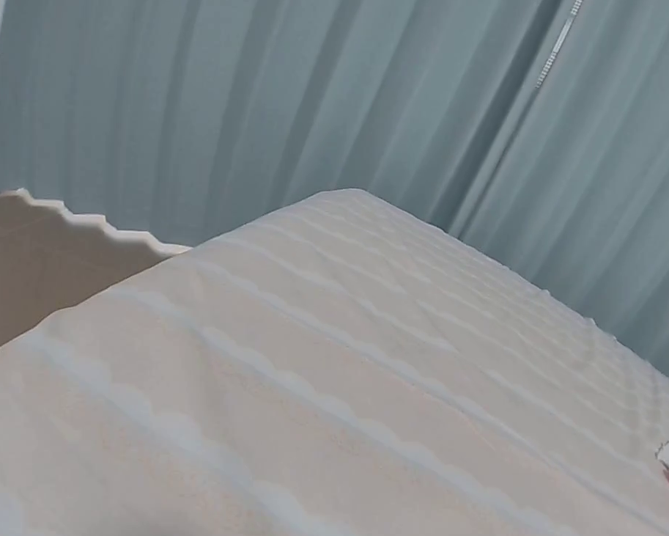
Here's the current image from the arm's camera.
Question: How far do you reckon pixel <75, 230> is from pixel <56, 525> in millimetres?
Answer: 1337

Question: Which of pixel <75, 230> and pixel <512, 144> is at the front, depth-wise?
Answer: pixel <512, 144>

Question: Estimate the distance that separates pixel <497, 438> and pixel <512, 144>. In millimetres, please.
Answer: 867

Question: Which is at less depth: pixel <497, 438> or pixel <56, 525>?
Answer: pixel <56, 525>

